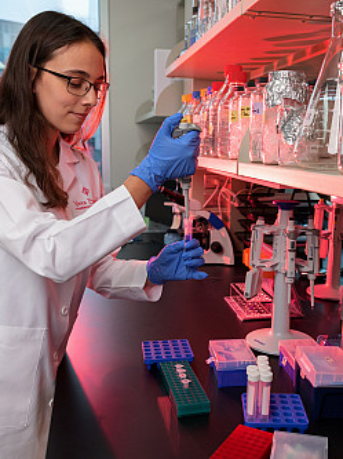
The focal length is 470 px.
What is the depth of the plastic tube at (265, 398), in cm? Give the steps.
Opposite edges: (266, 369), (263, 420)
Real size ≈ 10.8 cm
Size in pixels = √((266 - 263)² + (420 - 369)²) = 51 px
Distance from the camera = focal length × real size / size in pixels = 470 × 10.8 / 51 = 99.5 cm
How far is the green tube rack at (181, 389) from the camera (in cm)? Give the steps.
Opposite edges: (174, 361), (196, 416)
Real size ≈ 13.5 cm
Size in pixels = √((196 - 174)² + (416 - 361)²) = 59 px
Distance from the camera = focal length × real size / size in pixels = 470 × 13.5 / 59 = 107.5 cm
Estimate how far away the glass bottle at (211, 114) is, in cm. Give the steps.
Opposite edges: (213, 81), (205, 156)
Real size ≈ 28.0 cm
Size in pixels = √((213 - 205)² + (156 - 81)²) = 75 px
Distance from the camera = focal length × real size / size in pixels = 470 × 28.0 / 75 = 175.5 cm
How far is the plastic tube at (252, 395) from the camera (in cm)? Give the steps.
Opposite edges: (253, 364), (253, 419)
Real size ≈ 11.6 cm
Size in pixels = 419 - 364 = 55 px
Distance from the camera = focal length × real size / size in pixels = 470 × 11.6 / 55 = 99.1 cm
